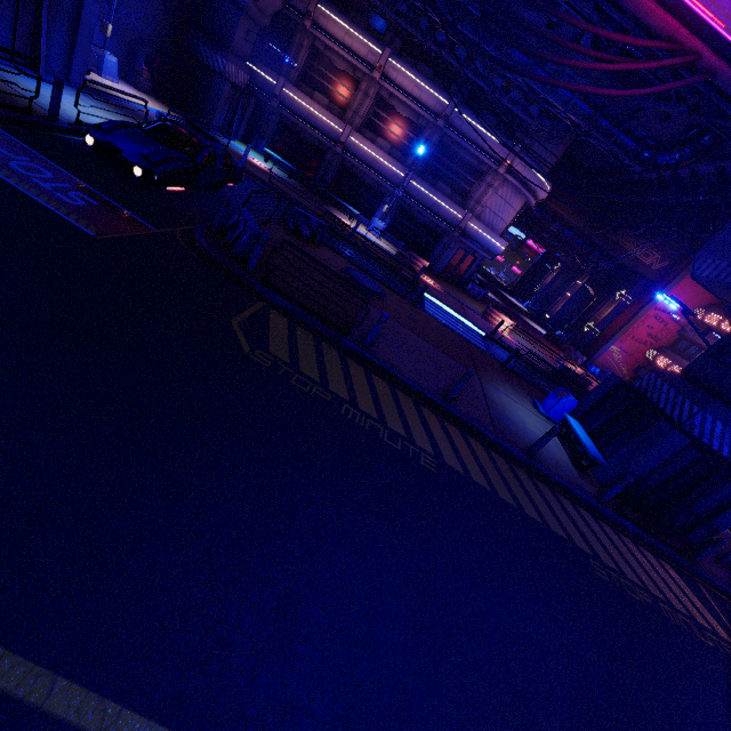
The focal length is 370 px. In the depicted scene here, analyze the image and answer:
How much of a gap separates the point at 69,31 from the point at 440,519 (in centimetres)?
1885

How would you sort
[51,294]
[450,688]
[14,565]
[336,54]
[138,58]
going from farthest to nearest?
1. [336,54]
2. [138,58]
3. [51,294]
4. [450,688]
5. [14,565]

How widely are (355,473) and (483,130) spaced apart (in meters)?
24.8

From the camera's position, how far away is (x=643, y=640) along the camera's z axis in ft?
22.7

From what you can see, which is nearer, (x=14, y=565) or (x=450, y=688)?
(x=14, y=565)

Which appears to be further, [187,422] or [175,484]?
[187,422]

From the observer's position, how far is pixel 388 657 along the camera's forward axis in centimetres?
404

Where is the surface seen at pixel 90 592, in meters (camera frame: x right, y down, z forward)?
(-2.32, 1.92, 3.09)

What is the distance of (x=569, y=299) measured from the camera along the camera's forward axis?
141 feet

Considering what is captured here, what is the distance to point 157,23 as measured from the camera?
62.9ft

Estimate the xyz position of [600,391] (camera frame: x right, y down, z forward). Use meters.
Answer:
(9.01, 0.99, 14.02)

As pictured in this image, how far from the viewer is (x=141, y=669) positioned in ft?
9.52

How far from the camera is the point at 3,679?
8.20ft

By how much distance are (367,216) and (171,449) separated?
25.7 metres

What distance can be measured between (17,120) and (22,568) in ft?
37.0

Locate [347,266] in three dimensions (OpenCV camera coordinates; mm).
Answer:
(-730, -4074, 15070)

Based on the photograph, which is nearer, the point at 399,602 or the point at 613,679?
the point at 399,602

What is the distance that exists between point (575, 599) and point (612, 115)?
19841 millimetres

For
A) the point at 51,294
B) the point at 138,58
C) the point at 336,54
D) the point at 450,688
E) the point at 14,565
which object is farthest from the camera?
the point at 336,54

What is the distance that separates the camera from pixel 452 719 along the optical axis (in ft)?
12.9

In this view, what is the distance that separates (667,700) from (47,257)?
12.5 metres

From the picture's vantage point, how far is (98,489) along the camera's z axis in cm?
373

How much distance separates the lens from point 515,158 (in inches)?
914
